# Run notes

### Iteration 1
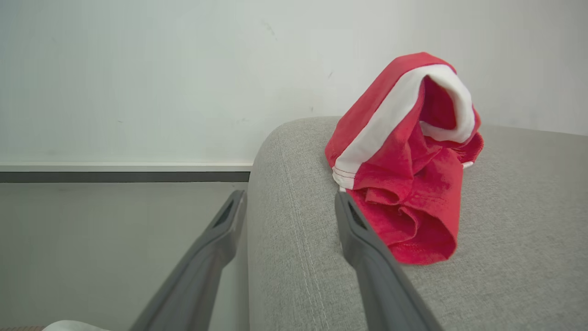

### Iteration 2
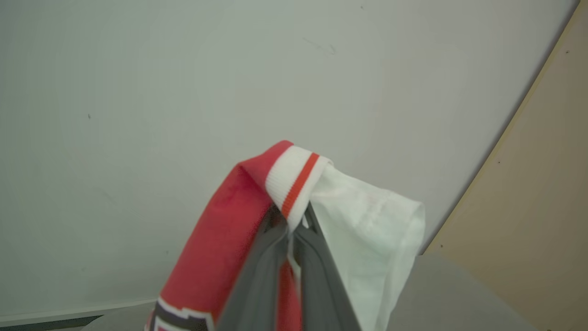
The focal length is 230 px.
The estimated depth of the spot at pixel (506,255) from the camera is 800 mm.
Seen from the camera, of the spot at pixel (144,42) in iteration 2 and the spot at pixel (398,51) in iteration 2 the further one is the spot at pixel (398,51) in iteration 2.
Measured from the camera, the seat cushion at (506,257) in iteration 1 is 167 mm away.
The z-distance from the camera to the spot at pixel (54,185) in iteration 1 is 594 mm.
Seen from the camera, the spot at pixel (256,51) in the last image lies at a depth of 396 mm.
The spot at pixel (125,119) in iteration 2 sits 388 mm from the camera.
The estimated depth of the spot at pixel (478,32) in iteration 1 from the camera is 530 mm.
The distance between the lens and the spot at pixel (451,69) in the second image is 525 mm.
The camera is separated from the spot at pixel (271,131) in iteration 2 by 475 mm.
